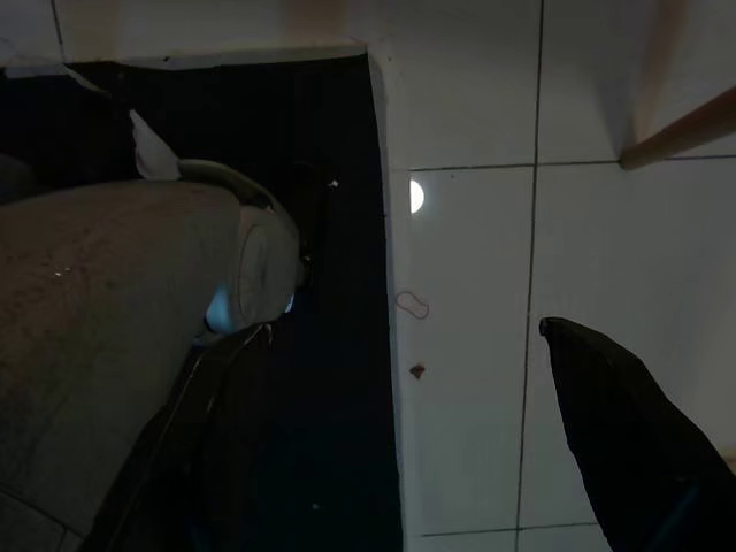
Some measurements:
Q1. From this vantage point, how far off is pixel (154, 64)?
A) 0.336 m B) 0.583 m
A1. B)

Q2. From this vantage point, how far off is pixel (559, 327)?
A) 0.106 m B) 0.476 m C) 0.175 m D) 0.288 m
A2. A)

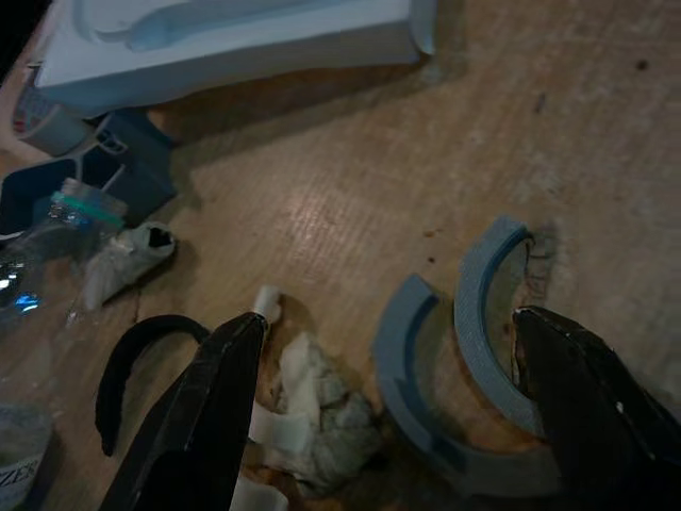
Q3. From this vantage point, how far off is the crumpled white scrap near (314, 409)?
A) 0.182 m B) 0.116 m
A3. B)

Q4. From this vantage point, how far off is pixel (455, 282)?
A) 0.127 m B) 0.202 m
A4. A)

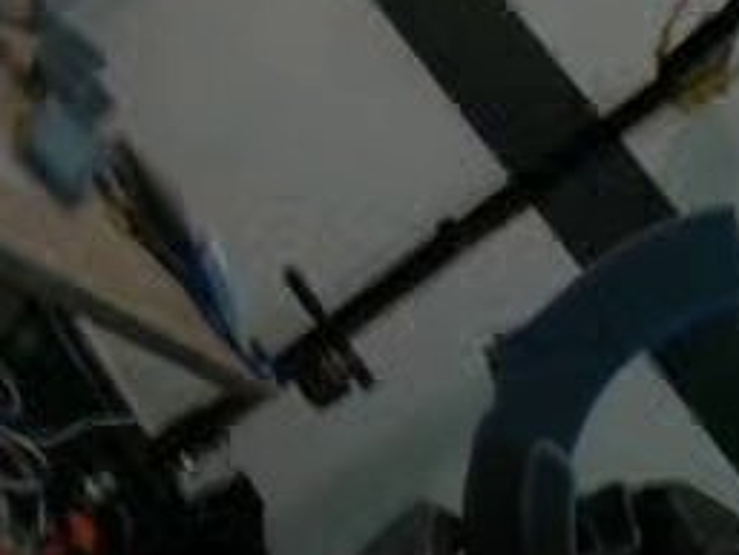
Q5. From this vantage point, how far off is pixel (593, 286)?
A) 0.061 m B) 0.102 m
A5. B)

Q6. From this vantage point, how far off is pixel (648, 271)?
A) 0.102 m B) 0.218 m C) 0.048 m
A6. A)

